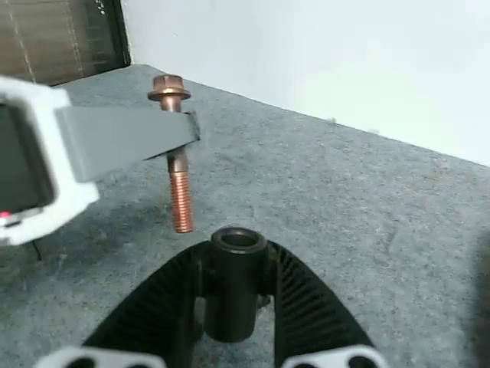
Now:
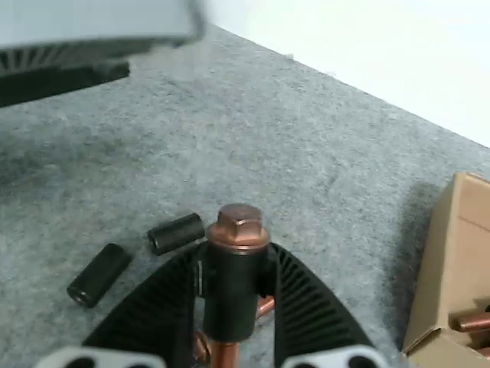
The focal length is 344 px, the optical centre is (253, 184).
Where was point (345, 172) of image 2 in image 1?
[404, 227]
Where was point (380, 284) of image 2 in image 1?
[461, 347]
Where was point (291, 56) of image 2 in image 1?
[333, 120]
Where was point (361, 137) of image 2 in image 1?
[416, 190]
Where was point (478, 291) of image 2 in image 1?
out of view
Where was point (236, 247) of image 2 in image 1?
moved
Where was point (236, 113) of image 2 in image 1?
[288, 180]
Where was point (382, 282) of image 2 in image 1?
[463, 344]
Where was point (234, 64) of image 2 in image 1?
[280, 134]
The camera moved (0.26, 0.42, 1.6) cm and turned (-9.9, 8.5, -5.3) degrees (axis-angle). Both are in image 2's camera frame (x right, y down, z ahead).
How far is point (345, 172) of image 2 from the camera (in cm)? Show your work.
Same point in image 1: (404, 227)
Lens distortion: small
Without the rotation = (404, 227) rotated by (9.9, -8.5, 5.3) degrees = (344, 177)
Disparity in y = 177 − 172 = 5 px, too small to triangulate
Estimated depth ≈ 31.6 cm
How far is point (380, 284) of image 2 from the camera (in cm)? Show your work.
Same point in image 1: (461, 347)
Lens distortion: small
Without the rotation = (461, 347) rotated by (9.9, -8.5, 5.3) degrees = (375, 284)
Disparity in x = 375 − 380 = -5 px, too small to triangulate
Estimated depth ≈ 23.5 cm
